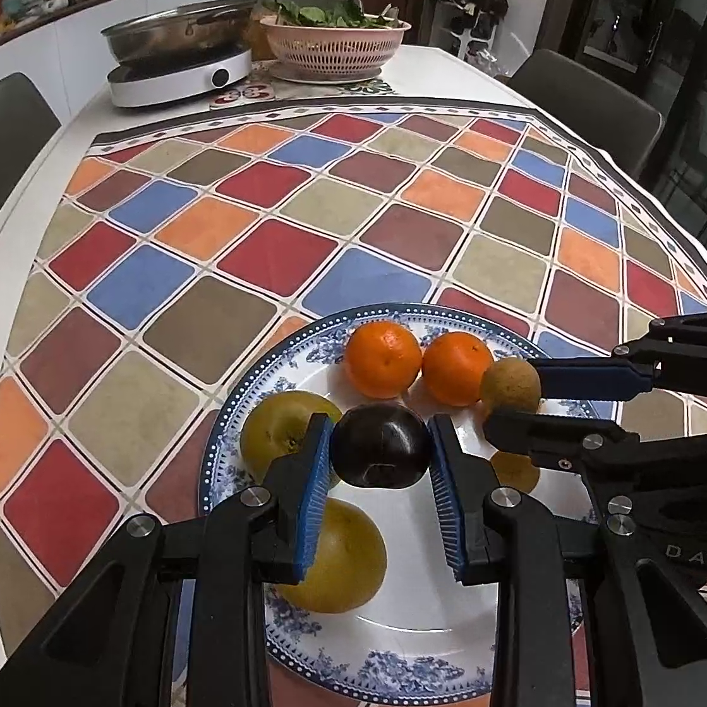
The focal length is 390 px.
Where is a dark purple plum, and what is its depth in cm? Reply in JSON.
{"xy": [380, 447], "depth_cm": 10.3}
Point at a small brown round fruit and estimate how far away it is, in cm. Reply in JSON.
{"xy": [508, 385], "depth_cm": 14.1}
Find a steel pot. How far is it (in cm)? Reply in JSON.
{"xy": [177, 34], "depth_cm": 36.7}
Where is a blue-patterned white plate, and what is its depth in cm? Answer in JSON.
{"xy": [421, 611], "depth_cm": 14.2}
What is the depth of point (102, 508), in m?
0.149
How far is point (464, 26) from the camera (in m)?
1.503
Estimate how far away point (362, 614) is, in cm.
13.8
